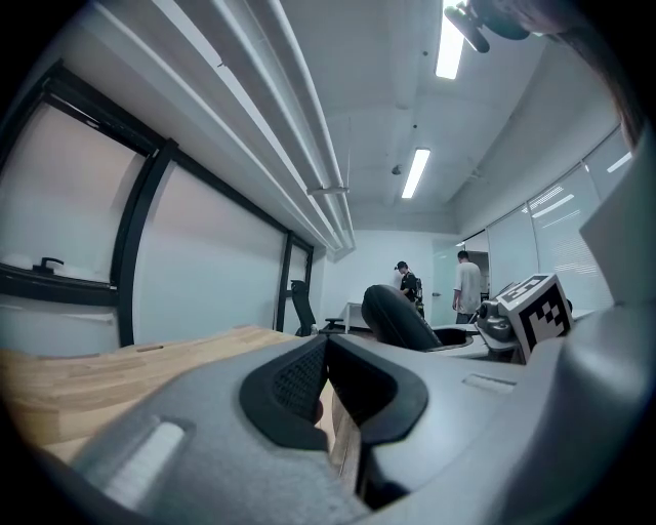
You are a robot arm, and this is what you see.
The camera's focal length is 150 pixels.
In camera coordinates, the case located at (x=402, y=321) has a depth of 0.5 feet.
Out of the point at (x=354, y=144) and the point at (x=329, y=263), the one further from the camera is the point at (x=329, y=263).
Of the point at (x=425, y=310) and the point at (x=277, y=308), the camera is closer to the point at (x=277, y=308).
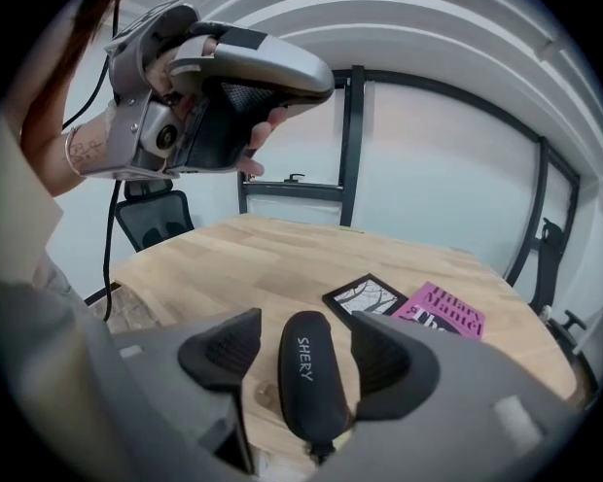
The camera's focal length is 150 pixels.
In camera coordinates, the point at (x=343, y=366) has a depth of 0.5 feet.
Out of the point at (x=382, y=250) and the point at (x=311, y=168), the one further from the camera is the point at (x=311, y=168).
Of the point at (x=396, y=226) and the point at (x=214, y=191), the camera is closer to the point at (x=396, y=226).
